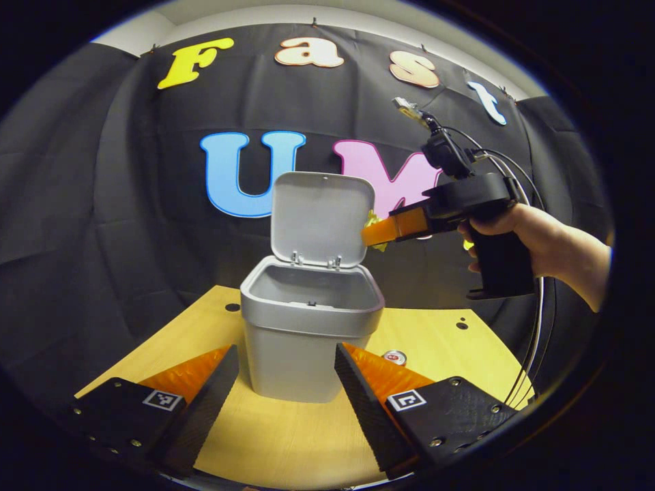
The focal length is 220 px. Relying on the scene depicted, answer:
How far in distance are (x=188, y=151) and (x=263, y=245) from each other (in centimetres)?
45.9

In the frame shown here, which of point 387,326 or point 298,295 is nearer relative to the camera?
point 298,295

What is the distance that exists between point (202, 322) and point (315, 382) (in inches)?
16.74

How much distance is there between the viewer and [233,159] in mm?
585

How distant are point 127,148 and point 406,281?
1176 mm

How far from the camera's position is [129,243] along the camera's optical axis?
57.6 centimetres

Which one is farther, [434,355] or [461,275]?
[461,275]

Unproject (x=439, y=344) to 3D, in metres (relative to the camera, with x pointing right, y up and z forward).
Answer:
(0.392, -0.356, 0.592)

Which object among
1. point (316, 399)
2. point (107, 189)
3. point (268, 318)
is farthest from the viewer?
point (107, 189)

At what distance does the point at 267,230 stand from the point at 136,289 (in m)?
0.644

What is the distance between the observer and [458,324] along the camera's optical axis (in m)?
0.701

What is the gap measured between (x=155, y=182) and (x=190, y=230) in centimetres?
25.7

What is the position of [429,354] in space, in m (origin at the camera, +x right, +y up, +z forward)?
(0.332, -0.366, 0.542)

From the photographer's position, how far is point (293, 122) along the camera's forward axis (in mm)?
564

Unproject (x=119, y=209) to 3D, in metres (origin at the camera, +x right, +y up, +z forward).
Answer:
(-0.735, 0.165, 0.514)

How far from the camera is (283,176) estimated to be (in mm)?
386

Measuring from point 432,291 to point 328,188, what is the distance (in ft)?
2.122

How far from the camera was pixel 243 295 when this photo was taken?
268mm

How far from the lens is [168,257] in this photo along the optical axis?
70.8cm

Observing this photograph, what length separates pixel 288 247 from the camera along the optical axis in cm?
44.4

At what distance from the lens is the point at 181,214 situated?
64.8 cm

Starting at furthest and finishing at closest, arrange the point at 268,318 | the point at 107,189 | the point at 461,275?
the point at 461,275
the point at 107,189
the point at 268,318
